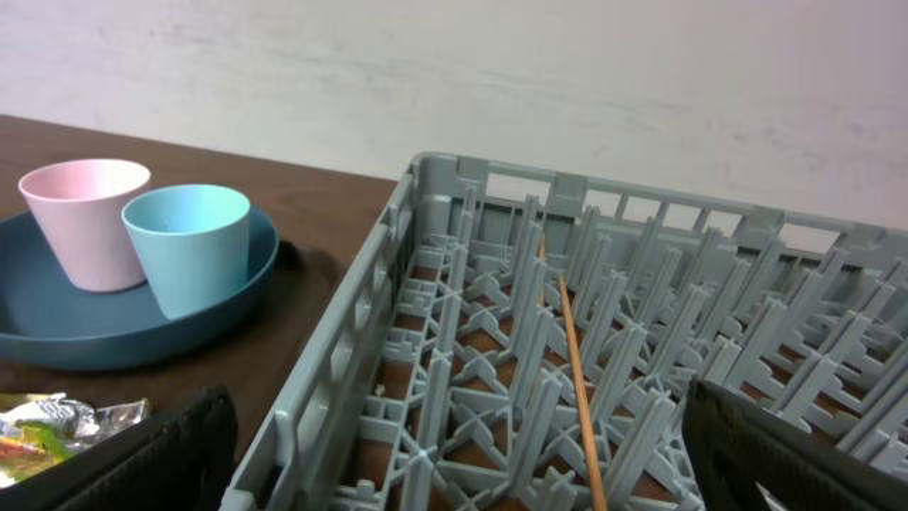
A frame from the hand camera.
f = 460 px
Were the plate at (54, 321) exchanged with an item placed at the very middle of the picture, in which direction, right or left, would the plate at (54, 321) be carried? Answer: right
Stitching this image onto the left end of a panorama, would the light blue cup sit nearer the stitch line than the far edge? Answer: no
